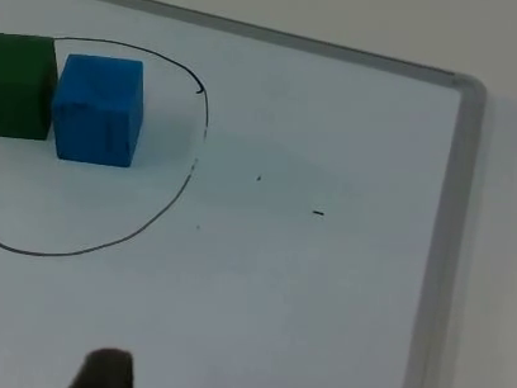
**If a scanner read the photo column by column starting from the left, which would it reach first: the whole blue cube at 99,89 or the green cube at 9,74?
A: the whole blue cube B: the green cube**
B

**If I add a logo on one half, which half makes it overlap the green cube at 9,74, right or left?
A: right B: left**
B

